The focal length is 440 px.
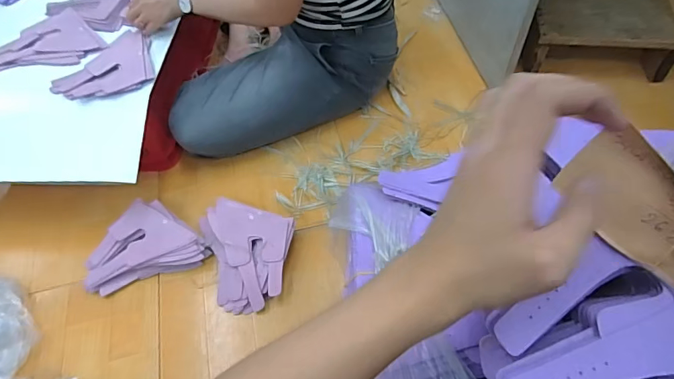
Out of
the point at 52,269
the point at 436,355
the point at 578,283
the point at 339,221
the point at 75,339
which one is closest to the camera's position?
the point at 578,283

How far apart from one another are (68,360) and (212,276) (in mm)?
268

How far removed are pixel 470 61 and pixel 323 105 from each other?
1.288ft

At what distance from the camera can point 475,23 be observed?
1.062 metres

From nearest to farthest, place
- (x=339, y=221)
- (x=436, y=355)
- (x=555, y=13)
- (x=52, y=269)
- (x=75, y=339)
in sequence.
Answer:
(x=436, y=355) < (x=339, y=221) < (x=75, y=339) < (x=52, y=269) < (x=555, y=13)

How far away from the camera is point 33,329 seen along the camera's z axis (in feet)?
2.393

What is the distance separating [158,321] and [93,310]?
12.4cm

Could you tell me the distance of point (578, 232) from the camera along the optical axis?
219mm

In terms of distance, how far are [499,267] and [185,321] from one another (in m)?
0.675

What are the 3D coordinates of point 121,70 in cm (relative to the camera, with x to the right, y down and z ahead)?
(-41.2, -22.8, 83.1)

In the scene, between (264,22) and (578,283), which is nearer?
(578,283)

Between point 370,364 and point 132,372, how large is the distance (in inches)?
24.86

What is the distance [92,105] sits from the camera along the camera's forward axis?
0.797 metres

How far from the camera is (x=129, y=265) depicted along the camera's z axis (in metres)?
0.785

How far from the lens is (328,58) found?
2.937 feet

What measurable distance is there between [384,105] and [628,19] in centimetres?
59.5

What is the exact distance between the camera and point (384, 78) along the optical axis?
1.005 meters

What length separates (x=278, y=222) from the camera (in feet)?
2.648

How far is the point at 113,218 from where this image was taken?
873 mm

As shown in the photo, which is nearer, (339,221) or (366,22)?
(339,221)

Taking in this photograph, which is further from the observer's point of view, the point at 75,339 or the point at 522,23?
the point at 522,23

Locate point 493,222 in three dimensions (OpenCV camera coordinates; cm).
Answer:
(8.0, 1.7, 22.1)

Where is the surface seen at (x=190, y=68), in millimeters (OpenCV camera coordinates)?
(-357, -295, 1060)
